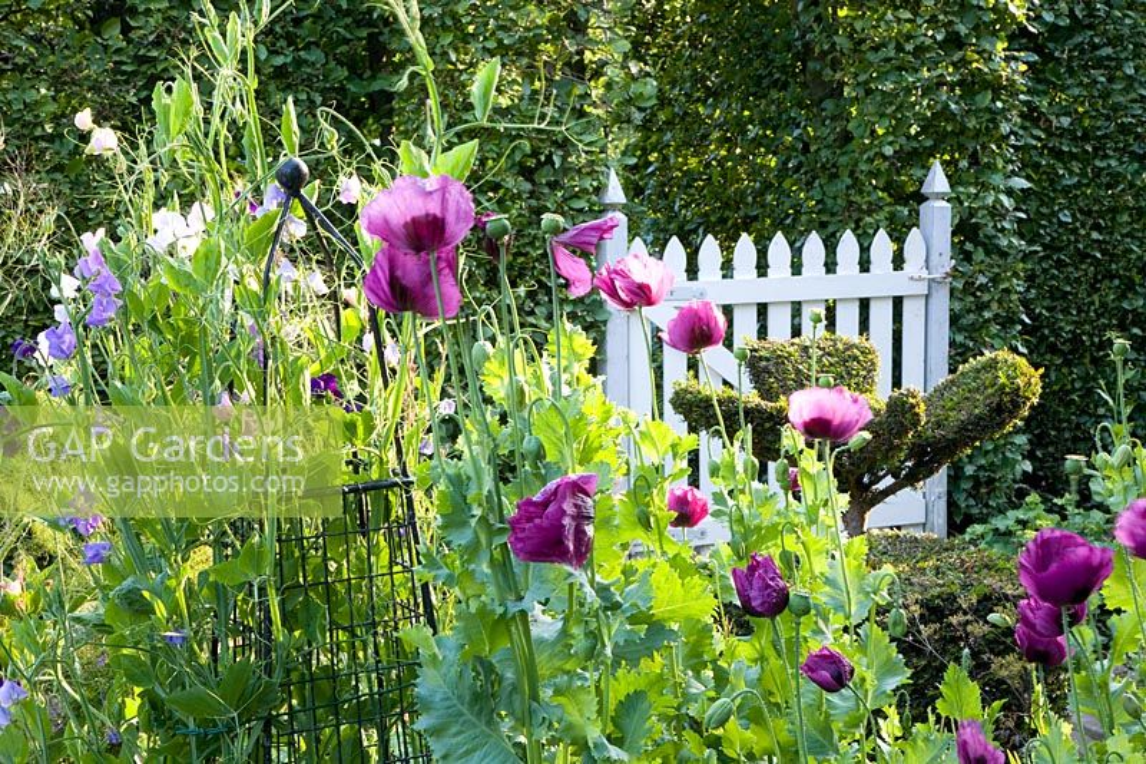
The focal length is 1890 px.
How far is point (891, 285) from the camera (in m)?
5.82
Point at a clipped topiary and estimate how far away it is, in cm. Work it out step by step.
Location: (894, 420)
Edges: (671, 400), (1026, 414)
Size in the image = sqrt((1026 - 671)**2 + (414 - 400)**2) = 355 px
Actual size ~ 89.7 cm
Depth = focal length * actual size / size in the image = 1890 * 89.7 / 355 = 477.6 cm
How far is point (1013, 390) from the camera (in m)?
4.72
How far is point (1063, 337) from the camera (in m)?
6.32
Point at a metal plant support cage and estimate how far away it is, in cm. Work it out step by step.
Location: (343, 598)
Edges: (295, 159), (347, 757)
Size in the image = sqrt((347 - 295)**2 + (757 - 159)**2) = 600 px
Actual size ~ 100.5 cm
Depth = focal length * actual size / size in the image = 1890 * 100.5 / 600 = 316.6 cm
